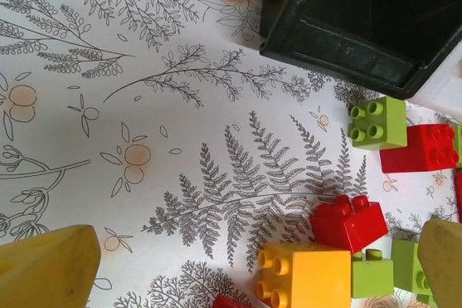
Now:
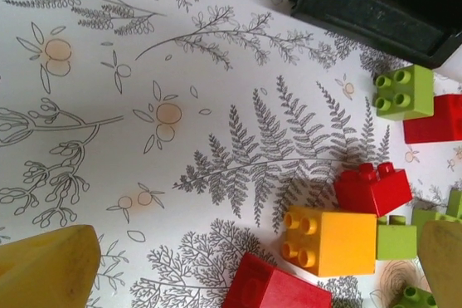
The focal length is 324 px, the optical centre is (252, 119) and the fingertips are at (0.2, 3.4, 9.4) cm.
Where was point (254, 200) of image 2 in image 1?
[227, 239]
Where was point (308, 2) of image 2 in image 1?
[276, 40]
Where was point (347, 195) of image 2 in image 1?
[322, 230]
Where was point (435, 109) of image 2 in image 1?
[408, 139]
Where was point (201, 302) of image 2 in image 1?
out of view
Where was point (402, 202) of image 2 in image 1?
[378, 236]
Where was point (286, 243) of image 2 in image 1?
[260, 283]
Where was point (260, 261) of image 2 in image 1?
[233, 303]
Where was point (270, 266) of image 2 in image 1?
out of view
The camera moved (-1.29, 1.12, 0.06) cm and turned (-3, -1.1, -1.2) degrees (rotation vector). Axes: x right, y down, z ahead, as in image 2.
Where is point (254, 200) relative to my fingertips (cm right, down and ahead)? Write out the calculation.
In image 1: (227, 239)
Lens distortion: small
Without the rotation = (227, 239) rotated by (3, 1.1, 1.2) degrees = (231, 219)
Shift in x = 231 - 254 = -23 px
Pixels from centre = 231 - 252 = -21 px
Depth = (focal length × move right - pixels from centre × move ahead) / shift = (324 × (-1.29) - (-21) × 0.06) / (-23) = (-417.96 - (-1.26)) / (-23) = -416.7 / (-23) = 18.1 cm
Right of the camera = (x - centre x) × depth / focal length = (254 - 252) × 18.1 / 324 = 0.1 cm
Down from the camera = (y - centre y) × depth / focal length = (200 - 119) × 18.1 / 324 = 4.5 cm
From the fingertips = (right, down, depth) - fingertips = (0.1, 4.5, 18.1) - (0.2, 3.4, 9.4) = (-0.1, 1.1, 8.7) cm
Would the fingertips close on that exact spot? no
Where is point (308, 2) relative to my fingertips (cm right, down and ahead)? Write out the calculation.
In image 1: (276, 40)
Lens distortion: small
Without the rotation = (276, 40) rotated by (3, 1.1, 1.2) degrees = (285, 22)
Shift in x = 285 - 308 = -23 px
Pixels from centre = 285 - 252 = 33 px
Depth = (focal length × move right - pixels from centre × move ahead) / shift = (324 × (-1.29) - 33 × 0.06) / (-23) = (-417.96 - 1.98) / (-23) = -419.94 / (-23) = 18.3 cm
Right of the camera = (x - centre x) × depth / focal length = (308 - 252) × 18.3 / 324 = 3.2 cm
Down from the camera = (y - centre y) × depth / focal length = (2 - 119) × 18.3 / 324 = -6.6 cm
From the fingertips = (right, down, depth) - fingertips = (3.2, -6.6, 18.3) - (0.2, 3.4, 9.4) = (3.0, -10.0, 8.9) cm
Would the fingertips close on that exact spot? no
